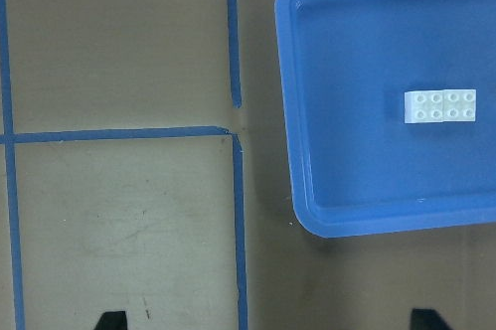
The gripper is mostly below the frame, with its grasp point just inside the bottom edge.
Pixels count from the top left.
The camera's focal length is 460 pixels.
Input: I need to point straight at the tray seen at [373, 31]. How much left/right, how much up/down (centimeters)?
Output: Right: 12.8 cm, up: 14.4 cm.
